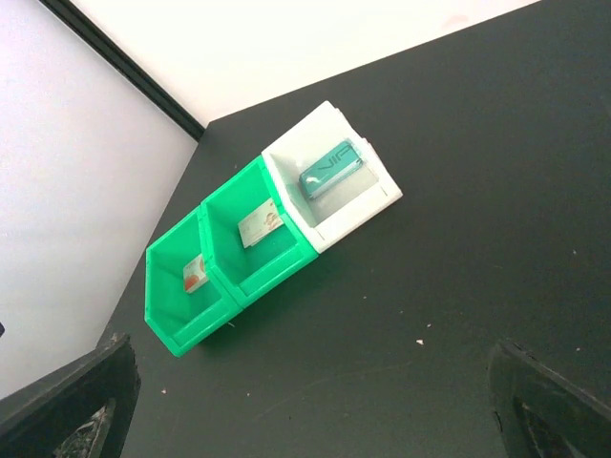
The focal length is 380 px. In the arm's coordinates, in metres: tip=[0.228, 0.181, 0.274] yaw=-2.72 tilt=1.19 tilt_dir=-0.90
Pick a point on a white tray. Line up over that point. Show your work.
White tray: at (382, 196)
Going straight down, the gripper lands: below the picture
Offset right in the picture ≈ -0.044 m
Offset up in the picture ≈ 0.261 m
Picture right, in the arm's axes = (cos(yaw), sin(yaw)) = (cos(-2.72), sin(-2.72)) = (-0.912, -0.409)
Picture up, in the arm's axes = (-sin(yaw), cos(yaw)) = (0.409, -0.912)
Move = offset right × picture right + offset up × picture up = -0.044 × (-0.912, -0.409) + 0.261 × (0.409, -0.912) = (0.147, -0.220) m
Goal = tip + move = (0.228, 0.181) + (0.147, -0.220) = (0.375, -0.039) m
Length of the move = √(0.147² + (-0.220)²) = 0.265 m
Already lined up (within 0.02 m)? 0.265 ≥ 0.02, so no
